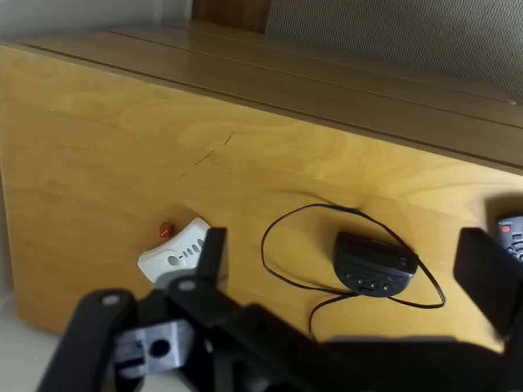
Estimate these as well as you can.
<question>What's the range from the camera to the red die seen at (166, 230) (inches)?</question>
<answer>about 23.3 in</answer>
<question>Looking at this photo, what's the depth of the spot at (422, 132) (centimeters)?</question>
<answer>about 52.9 cm</answer>
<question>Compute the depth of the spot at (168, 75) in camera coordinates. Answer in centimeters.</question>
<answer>about 54.6 cm</answer>
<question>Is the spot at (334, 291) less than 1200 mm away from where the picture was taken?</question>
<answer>yes</answer>
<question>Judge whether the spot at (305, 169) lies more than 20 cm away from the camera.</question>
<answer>yes</answer>
